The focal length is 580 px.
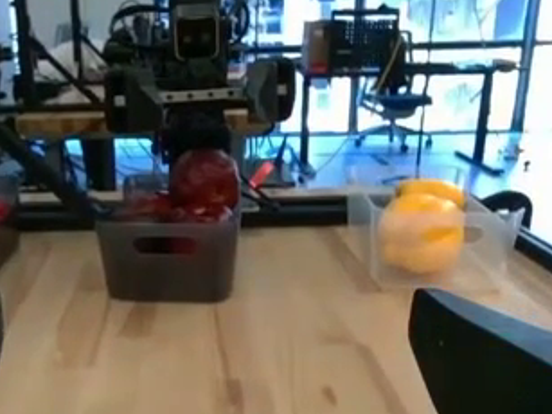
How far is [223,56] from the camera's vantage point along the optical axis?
0.590 m

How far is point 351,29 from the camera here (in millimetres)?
4190

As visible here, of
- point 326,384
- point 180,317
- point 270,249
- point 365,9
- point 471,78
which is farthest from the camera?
point 471,78

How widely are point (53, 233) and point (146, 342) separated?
322mm

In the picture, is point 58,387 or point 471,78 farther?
point 471,78

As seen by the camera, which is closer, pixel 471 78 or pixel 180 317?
pixel 180 317

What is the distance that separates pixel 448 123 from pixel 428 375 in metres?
4.985

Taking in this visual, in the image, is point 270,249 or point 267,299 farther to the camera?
point 270,249

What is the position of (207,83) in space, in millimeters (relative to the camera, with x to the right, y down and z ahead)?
(-69, -122, 580)

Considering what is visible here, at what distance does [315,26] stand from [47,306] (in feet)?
12.586

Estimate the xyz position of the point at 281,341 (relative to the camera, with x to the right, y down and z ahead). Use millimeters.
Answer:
(3, 112, 493)

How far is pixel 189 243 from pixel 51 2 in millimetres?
2131

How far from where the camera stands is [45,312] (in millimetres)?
515

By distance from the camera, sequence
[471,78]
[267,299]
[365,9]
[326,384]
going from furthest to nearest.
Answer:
[471,78], [365,9], [267,299], [326,384]

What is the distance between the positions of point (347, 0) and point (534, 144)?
1910mm

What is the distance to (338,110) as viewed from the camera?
183.56 inches

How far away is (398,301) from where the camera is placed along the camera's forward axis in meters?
0.578

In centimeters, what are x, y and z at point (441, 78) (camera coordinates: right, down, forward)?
(122.3, -97.5, 477.7)

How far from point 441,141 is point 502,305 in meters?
4.492

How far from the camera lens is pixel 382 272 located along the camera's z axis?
2.034 ft

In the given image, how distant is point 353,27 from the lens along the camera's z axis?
4187 millimetres

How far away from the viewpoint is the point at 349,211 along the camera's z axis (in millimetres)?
746

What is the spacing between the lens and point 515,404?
0.088m
